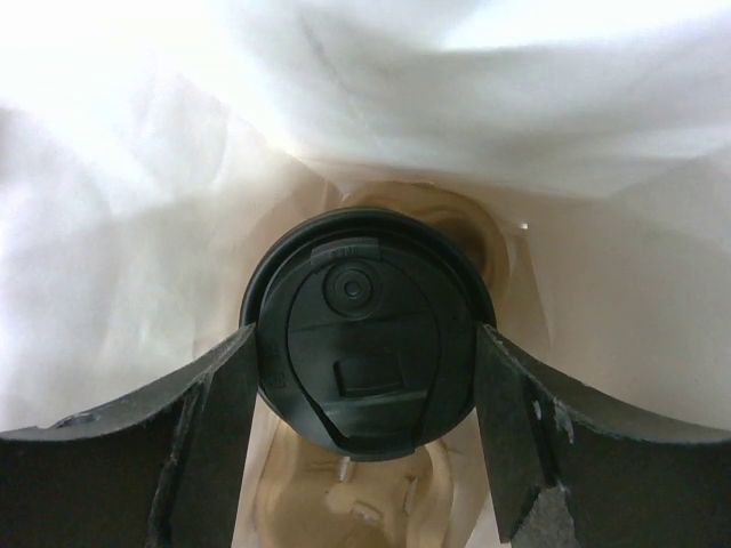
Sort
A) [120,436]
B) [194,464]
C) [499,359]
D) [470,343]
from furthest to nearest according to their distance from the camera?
[470,343], [499,359], [194,464], [120,436]

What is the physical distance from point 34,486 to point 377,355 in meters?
0.10

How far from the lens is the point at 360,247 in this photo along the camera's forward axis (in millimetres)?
138

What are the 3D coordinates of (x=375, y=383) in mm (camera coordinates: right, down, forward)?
(1, 34, 143)

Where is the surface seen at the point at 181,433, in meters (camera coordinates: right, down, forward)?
(-0.034, 0.028, 0.080)

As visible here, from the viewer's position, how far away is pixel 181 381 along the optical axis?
0.311ft

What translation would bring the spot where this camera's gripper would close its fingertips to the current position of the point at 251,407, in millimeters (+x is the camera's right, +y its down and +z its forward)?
(-32, 18, -24)

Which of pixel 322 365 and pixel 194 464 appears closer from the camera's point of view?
pixel 194 464

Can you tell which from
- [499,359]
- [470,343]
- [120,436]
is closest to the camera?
[120,436]

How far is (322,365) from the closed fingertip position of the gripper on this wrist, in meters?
0.02

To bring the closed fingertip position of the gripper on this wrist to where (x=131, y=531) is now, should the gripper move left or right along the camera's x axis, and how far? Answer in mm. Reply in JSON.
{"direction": "left", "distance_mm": 35}

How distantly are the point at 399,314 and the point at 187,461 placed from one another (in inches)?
3.02

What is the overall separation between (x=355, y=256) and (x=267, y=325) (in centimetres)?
3.5

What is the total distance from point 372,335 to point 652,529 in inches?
3.76

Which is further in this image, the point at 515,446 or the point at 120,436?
the point at 515,446

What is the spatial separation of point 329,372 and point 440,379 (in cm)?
3.5

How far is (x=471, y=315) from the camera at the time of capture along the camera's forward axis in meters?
0.14

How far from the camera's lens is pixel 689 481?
0.05 metres

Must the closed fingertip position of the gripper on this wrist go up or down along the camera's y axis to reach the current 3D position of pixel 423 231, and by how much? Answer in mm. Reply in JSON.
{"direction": "up", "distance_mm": 33}

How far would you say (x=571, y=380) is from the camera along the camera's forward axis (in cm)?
9.6

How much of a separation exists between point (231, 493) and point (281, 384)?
0.04 meters

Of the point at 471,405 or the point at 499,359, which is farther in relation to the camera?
the point at 471,405

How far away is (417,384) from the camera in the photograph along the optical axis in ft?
0.47

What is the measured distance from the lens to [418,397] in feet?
0.47

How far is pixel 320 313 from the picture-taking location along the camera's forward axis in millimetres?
143

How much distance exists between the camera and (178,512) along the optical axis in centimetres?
7.9

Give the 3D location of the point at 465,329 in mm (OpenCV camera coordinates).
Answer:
(29, 17, 142)
